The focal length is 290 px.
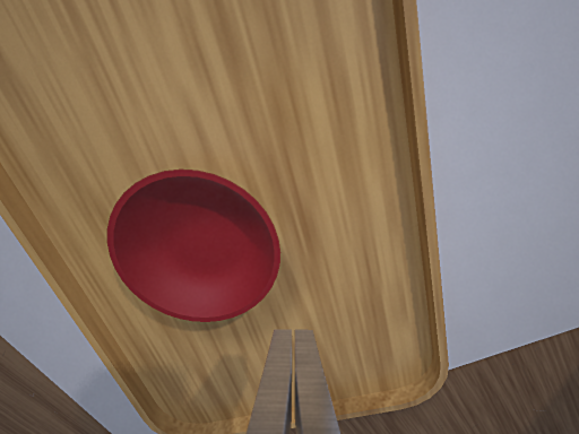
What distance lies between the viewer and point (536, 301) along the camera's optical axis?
0.17 meters

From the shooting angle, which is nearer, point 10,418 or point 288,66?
point 288,66

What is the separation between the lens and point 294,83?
126 mm

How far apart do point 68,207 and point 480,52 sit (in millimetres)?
209

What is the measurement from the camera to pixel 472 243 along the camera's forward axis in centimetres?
15.8

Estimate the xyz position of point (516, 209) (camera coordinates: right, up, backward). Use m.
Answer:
(0.119, 0.004, -0.151)

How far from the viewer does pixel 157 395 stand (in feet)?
0.66

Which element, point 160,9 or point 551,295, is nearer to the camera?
point 160,9

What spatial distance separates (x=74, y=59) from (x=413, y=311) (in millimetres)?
214

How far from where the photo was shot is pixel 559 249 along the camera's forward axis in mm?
160

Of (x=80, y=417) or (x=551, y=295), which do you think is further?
(x=80, y=417)

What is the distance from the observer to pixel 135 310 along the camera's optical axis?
17.3 cm

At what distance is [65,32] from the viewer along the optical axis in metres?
0.12

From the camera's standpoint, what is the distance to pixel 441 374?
17.7 centimetres

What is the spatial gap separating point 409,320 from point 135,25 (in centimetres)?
20.6

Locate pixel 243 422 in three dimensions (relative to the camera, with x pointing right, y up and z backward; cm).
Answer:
(-3.3, -14.6, -20.4)

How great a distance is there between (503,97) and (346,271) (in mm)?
112
